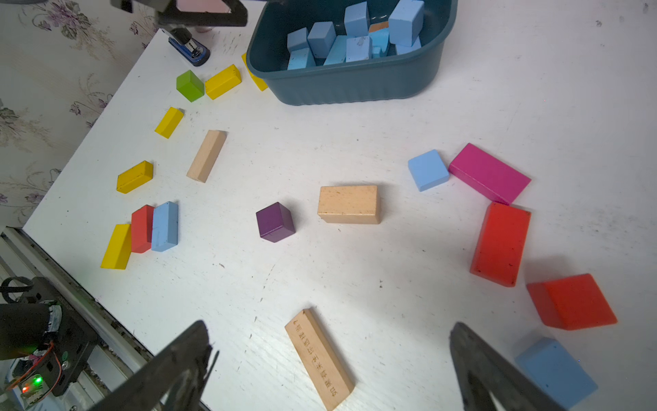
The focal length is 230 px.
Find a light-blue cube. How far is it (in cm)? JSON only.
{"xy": [427, 169], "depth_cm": 23.1}
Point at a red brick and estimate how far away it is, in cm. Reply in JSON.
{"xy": [142, 228], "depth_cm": 32.7}
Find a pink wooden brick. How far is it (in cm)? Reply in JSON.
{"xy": [488, 173], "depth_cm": 21.1}
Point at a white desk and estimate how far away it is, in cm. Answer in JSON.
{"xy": [391, 107], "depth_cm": 28.5}
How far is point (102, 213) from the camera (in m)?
0.391
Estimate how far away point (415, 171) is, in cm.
23.5
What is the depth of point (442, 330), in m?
0.196
